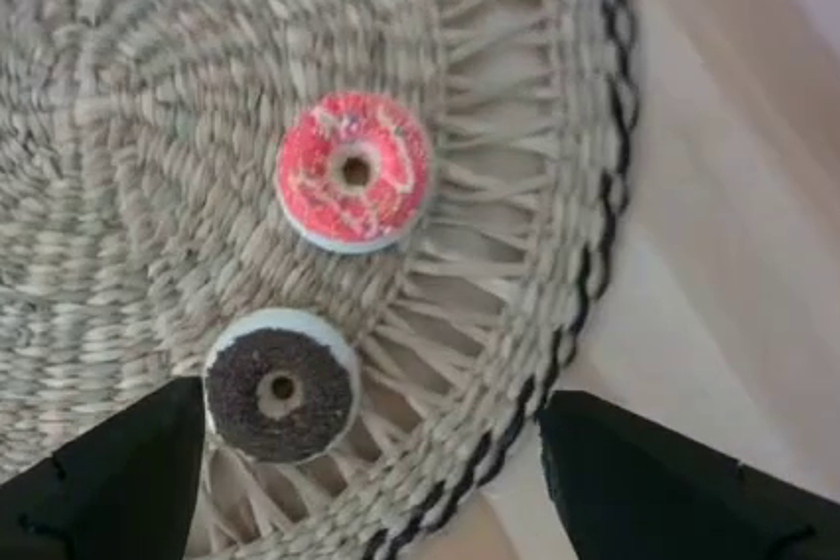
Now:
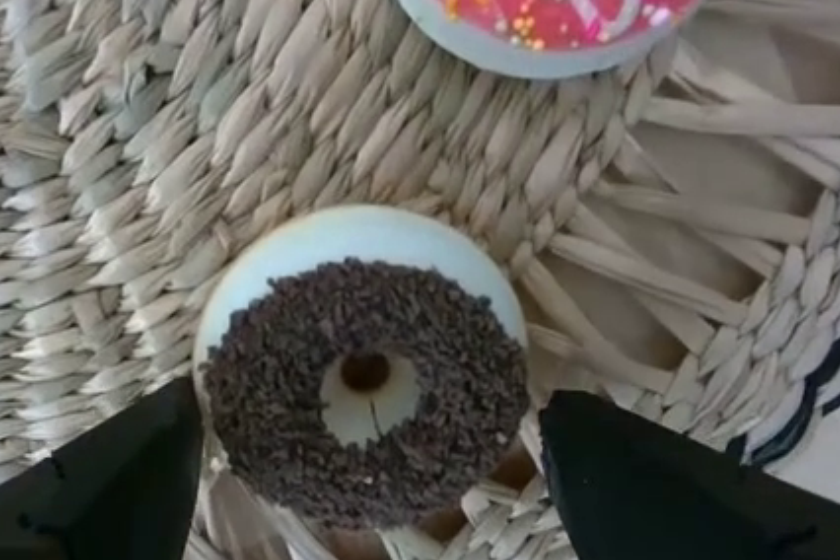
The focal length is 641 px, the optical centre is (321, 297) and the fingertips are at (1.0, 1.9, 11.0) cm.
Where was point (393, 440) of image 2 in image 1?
[290, 415]
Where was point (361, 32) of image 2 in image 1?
[281, 236]
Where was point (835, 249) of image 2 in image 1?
[512, 331]
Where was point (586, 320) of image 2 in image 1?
[396, 367]
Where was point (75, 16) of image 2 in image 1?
[159, 229]
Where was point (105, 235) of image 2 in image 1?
[163, 326]
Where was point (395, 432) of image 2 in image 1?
[291, 412]
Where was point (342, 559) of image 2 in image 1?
[279, 507]
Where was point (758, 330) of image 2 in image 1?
[482, 373]
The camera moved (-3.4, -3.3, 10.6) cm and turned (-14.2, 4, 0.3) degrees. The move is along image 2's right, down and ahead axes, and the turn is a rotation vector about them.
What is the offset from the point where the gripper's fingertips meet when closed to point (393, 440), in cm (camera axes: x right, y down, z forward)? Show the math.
Same point in image 1: (290, 415)
Lens distortion: small
With the camera's turn undone = (290, 415) rotated by (14.2, -4, -0.3) degrees = (246, 255)
Shift in y = 255 - 440 = -185 px
Pixels from centre = 255 - 297 = -42 px
Depth = (focal length · move down - pixels from centre · move ahead) / shift = (641 · (-3.3) - (-42) · 10.6) / (-185) = (-2115.3 - (-445.2)) / (-185) = -1670.1 / (-185) = 9.0 cm
Right of the camera = (x - centre x) · depth / focal length = (393 - 321) · 9.0 / 641 = 1.0 cm
Down from the camera = (y - centre y) · depth / focal length = (440 - 297) · 9.0 / 641 = 2.0 cm
Offset = (right, down, depth) - fingertips = (1.0, 2.0, 9.0) - (1.0, 1.9, 11.0) = (0.0, 0.1, -2.0) cm
Between the fingers? yes
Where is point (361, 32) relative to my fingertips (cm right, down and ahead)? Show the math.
Same point in image 1: (281, 236)
Lens distortion: small
With the camera's turn undone = (281, 236) rotated by (14.2, -4, -0.3) degrees = (231, 68)
Shift in x = 231 - 361 = -130 px
Pixels from centre = 231 - 321 = -90 px
Depth = (focal length · move right - pixels from centre · move ahead) / shift = (641 · (-3.4) - (-90) · 10.6) / (-130) = (-2179.4 - (-954)) / (-130) = -1225.4 / (-130) = 9.4 cm
Right of the camera = (x - centre x) · depth / focal length = (361 - 321) · 9.4 / 641 = 0.6 cm
Down from the camera = (y - centre y) · depth / focal length = (32 - 297) · 9.4 / 641 = -3.9 cm
Offset = (right, down, depth) - fingertips = (0.6, -3.9, 9.4) - (1.0, 1.9, 11.0) = (-0.4, -5.8, -1.6) cm
Between the fingers? no
